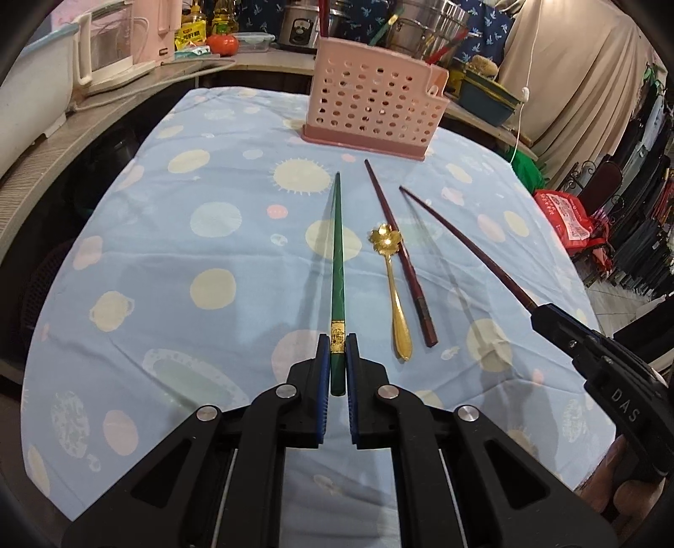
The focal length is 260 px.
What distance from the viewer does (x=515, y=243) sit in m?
0.29

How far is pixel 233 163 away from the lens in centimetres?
25.7

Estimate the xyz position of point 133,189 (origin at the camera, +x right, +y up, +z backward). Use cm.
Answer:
(-22.2, 9.1, -20.7)

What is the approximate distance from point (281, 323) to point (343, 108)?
0.27 metres

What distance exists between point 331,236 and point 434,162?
250 mm

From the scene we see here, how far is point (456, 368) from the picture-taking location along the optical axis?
172 mm

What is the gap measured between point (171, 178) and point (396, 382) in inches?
11.40

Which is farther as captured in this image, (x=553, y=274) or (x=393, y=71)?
(x=553, y=274)

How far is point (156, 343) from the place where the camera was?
0.14m

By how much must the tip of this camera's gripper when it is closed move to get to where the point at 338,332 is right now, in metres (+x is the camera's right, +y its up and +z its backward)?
(0.001, 0.005, 0.003)

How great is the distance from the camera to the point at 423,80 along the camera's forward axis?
0.24 metres

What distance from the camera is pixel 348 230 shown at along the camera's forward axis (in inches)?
9.04

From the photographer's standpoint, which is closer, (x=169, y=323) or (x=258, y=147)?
(x=169, y=323)

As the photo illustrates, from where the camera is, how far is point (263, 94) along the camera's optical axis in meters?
0.40

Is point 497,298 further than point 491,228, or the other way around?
point 491,228

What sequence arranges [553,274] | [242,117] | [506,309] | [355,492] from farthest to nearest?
1. [242,117]
2. [553,274]
3. [506,309]
4. [355,492]

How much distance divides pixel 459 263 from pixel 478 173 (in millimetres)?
259

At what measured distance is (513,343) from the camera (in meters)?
0.20

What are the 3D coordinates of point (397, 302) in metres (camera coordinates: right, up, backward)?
(0.047, -0.023, -0.196)

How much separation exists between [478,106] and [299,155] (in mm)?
731

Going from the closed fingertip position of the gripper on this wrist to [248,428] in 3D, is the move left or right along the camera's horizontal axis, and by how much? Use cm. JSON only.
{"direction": "left", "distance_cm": 2.3}

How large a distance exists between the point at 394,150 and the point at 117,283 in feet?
1.20

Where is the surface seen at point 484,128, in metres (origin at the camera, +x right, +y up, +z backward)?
(0.453, 0.447, -0.614)

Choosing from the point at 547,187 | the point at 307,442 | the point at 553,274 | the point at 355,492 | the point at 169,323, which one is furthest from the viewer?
the point at 547,187

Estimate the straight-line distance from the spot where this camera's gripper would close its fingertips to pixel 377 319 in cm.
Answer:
6.2

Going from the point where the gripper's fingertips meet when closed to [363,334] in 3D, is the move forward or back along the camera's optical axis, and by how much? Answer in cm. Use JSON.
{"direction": "forward", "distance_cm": 4.5}

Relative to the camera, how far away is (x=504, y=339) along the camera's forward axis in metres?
0.20
